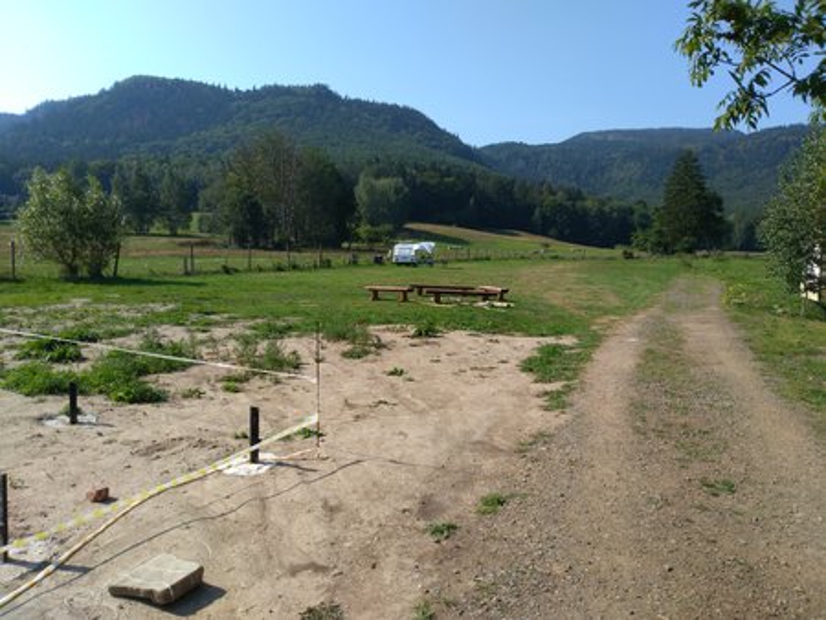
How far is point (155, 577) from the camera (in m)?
2.797
